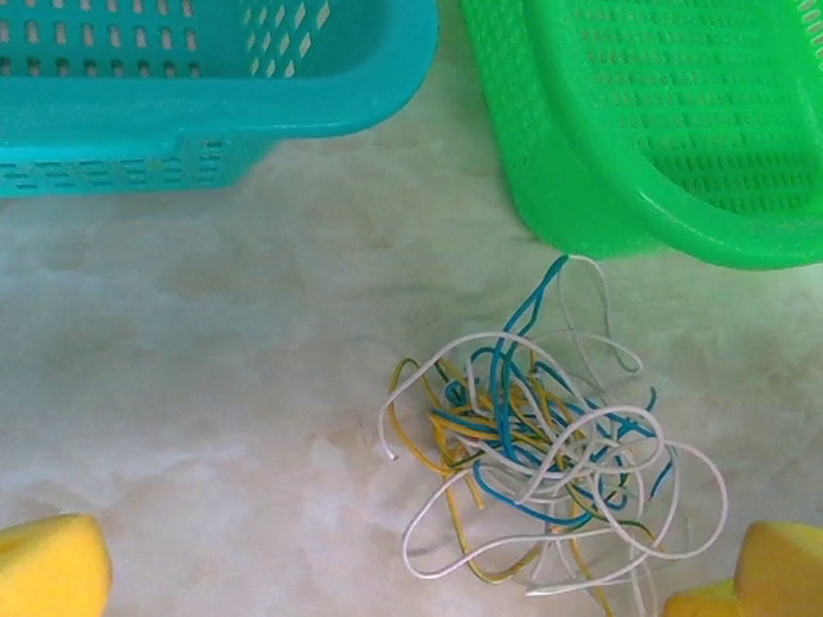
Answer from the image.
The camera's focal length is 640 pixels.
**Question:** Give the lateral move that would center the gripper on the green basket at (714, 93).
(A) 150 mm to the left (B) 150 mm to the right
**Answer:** B

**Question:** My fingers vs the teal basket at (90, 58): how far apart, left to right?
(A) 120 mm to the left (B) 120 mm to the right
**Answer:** A

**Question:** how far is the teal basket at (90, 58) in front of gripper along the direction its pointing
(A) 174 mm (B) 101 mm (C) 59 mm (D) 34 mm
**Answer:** A

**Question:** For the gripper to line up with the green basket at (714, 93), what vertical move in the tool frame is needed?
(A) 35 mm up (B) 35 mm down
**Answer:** A

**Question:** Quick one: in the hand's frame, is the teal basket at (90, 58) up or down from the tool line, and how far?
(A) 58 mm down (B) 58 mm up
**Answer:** B

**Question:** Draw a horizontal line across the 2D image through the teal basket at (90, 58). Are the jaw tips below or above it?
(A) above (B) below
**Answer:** B

